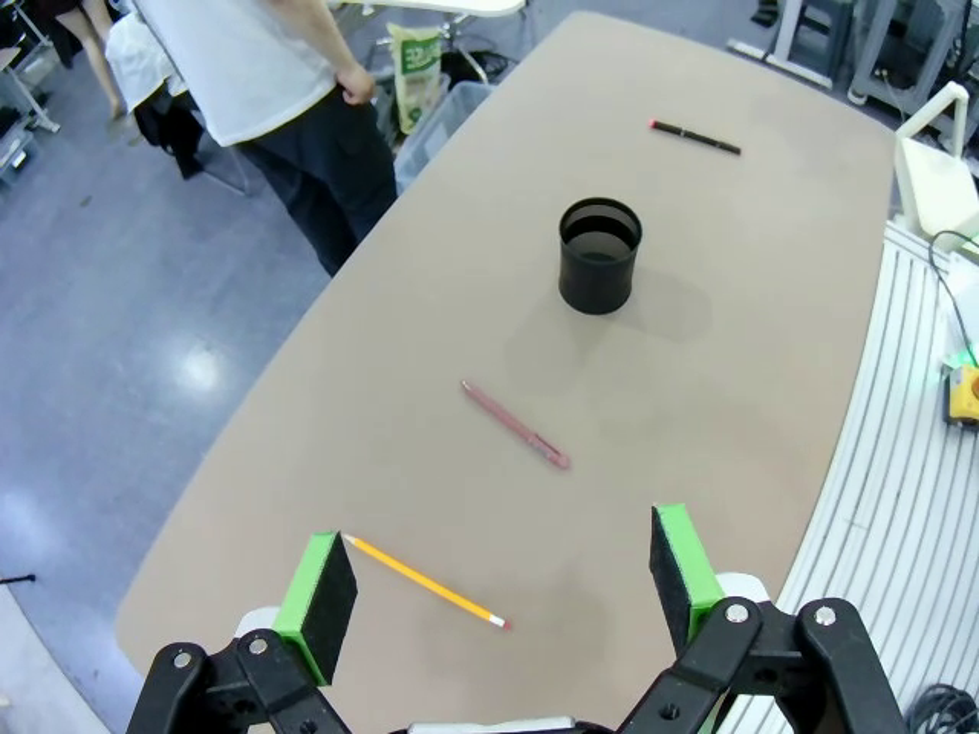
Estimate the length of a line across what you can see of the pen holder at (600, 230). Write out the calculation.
Physical span ≈ 12.5 cm
Edge pixels: (600, 198), (600, 314)
Apparent span = 314 - 198 = 116 px
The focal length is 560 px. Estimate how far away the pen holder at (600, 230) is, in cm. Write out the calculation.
Distance = focal length * physical span / apparent span = 560 * 12.5 / 116 = 60.3 cm
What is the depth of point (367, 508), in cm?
54.4
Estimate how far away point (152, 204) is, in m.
2.16
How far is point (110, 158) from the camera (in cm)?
240.4
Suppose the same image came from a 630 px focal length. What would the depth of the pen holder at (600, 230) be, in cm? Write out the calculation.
Distance = focal length * physical span / apparent span = 630 * 12.5 / 116 = 67.9 cm
